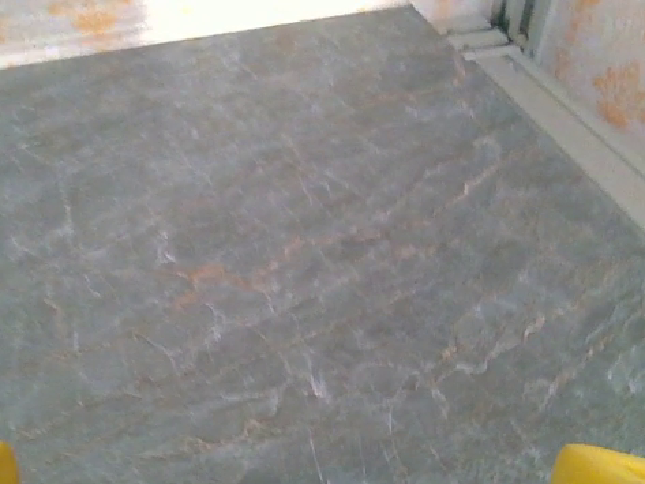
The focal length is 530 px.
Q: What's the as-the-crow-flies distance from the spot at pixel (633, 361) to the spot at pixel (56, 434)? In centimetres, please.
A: 22.3 cm
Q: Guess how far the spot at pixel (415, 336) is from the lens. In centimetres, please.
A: 22.1 cm
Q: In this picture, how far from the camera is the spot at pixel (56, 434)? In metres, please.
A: 0.190 m
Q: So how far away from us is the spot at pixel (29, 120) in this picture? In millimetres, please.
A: 347 mm
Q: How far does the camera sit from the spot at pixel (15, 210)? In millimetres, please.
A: 282 mm
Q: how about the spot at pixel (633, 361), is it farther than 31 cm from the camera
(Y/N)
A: N
